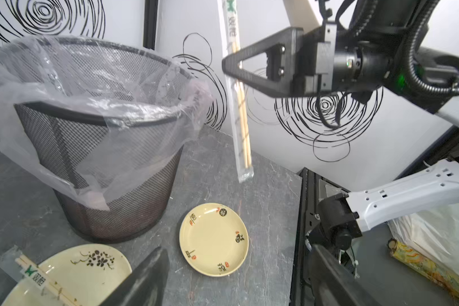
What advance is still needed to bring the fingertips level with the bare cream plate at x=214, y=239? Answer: 222 mm
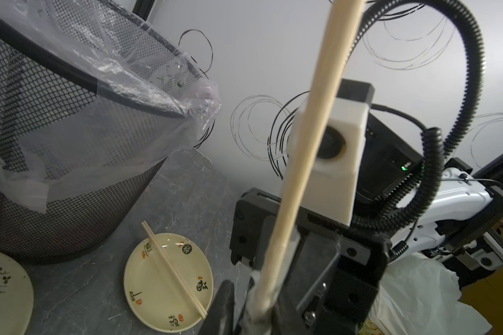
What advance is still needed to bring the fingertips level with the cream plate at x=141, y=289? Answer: 154 mm
